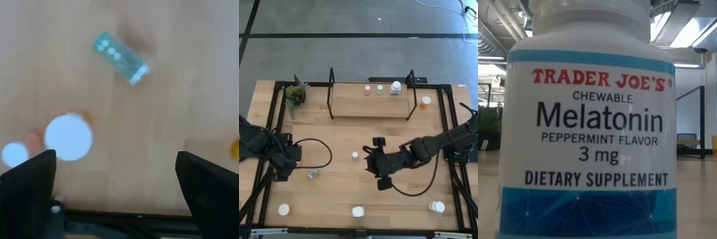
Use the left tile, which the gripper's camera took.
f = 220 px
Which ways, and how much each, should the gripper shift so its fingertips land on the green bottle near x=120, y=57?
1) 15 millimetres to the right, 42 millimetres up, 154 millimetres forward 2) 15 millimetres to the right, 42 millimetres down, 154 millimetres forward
1) 15 millimetres to the right, 42 millimetres up, 154 millimetres forward
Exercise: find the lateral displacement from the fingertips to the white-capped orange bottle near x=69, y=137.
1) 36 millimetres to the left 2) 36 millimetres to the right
1) 36 millimetres to the left
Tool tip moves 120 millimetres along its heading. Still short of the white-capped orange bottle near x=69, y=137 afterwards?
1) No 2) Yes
1) No
